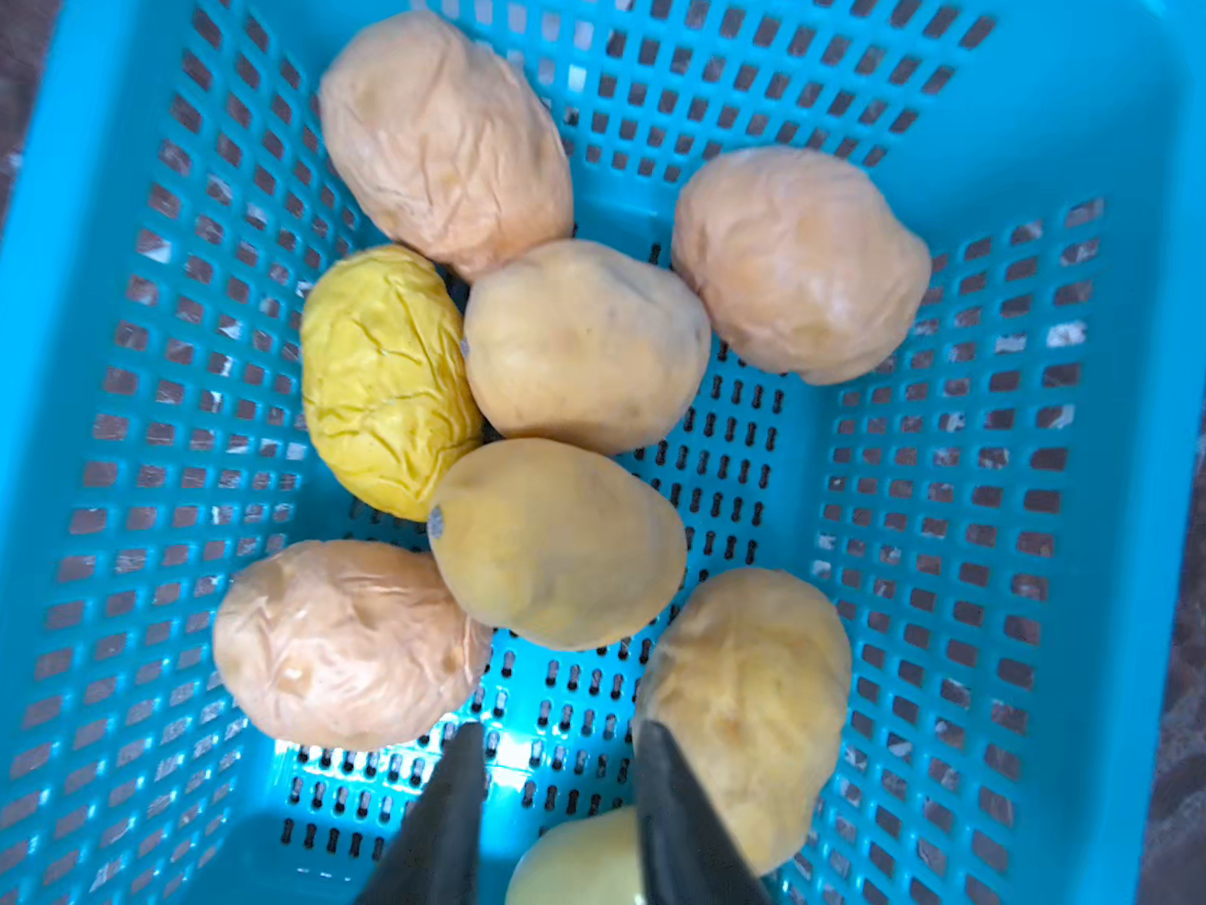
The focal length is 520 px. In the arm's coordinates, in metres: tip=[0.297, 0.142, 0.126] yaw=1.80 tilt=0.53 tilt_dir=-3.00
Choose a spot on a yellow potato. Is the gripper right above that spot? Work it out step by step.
Yellow potato: pixel (387, 395)
Spot straight below the gripper: (550, 657)
Offset right in the picture ~ -0.052 m
Offset up in the picture ~ 0.070 m
Picture right, in the arm's axes = (cos(yaw), sin(yaw)) = (cos(1.80), sin(1.80)) = (-0.227, 0.974)
Picture up, in the arm's axes = (-sin(yaw), cos(yaw)) = (-0.974, -0.227)
Move = offset right * picture right + offset up * picture up = -0.052 * (-0.227, 0.974) + 0.070 * (-0.974, -0.227) = (-0.056, -0.067) m
Goal = tip + move = (0.297, 0.142) + (-0.056, -0.067) = (0.241, 0.075) m
Length of the move = sqrt((-0.056)**2 + (-0.067)**2) = 0.087 m
Lined up (within 0.02 m)? 0.087 >= 0.02, so no
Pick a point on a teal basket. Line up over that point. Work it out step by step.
Teal basket: pixel (969, 488)
Spot straight below the gripper: (550, 657)
Offset right in the picture ~ 0.124 m
Offset up in the picture ~ 0.044 m
Picture right, in the arm's axes = (cos(yaw), sin(yaw)) = (cos(1.80), sin(1.80)) = (-0.227, 0.974)
Picture up, in the arm's axes = (-sin(yaw), cos(yaw)) = (-0.974, -0.227)
Move = offset right * picture right + offset up * picture up = 0.124 * (-0.227, 0.974) + 0.044 * (-0.974, -0.227) = (-0.071, 0.111) m
Goal = tip + move = (0.297, 0.142) + (-0.071, 0.111) = (0.226, 0.253) m
Length of the move = sqrt((-0.071)**2 + 0.111**2) = 0.132 m
Lined up before moving (within 0.02 m)? 0.132 >= 0.02, so no
